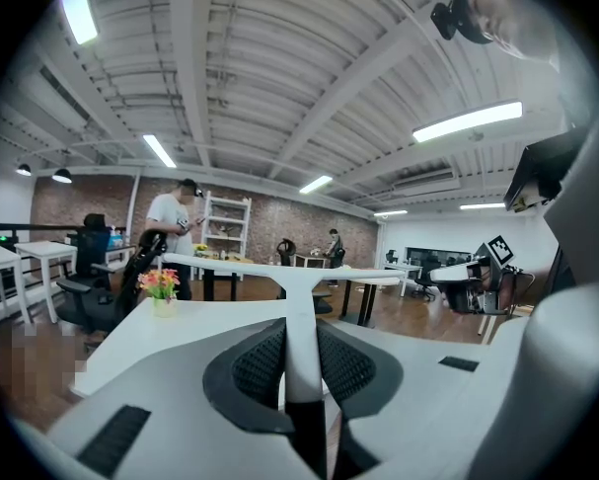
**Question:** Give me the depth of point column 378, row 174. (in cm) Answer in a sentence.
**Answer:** Point column 378, row 174 is at a depth of 282.1 cm.

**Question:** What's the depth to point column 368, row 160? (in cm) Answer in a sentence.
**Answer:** Seen from the camera, point column 368, row 160 lies at a depth of 286.2 cm.

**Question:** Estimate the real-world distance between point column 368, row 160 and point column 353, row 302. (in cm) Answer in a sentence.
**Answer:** The actual distance between point column 368, row 160 and point column 353, row 302 is close to 306.9 cm.

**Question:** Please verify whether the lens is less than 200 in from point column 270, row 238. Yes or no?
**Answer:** Yes

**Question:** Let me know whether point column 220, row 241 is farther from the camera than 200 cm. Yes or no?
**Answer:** Yes

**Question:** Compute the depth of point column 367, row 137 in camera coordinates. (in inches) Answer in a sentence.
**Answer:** Point column 367, row 137 sits 84.8 in from the camera.

